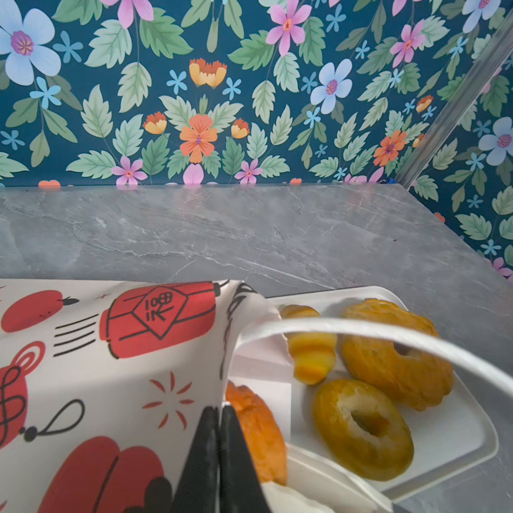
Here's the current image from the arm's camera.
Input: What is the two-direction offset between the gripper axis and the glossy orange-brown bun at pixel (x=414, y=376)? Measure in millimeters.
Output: 220 right, 164 down
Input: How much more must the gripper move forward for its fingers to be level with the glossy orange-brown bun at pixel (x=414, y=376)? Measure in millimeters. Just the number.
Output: 166
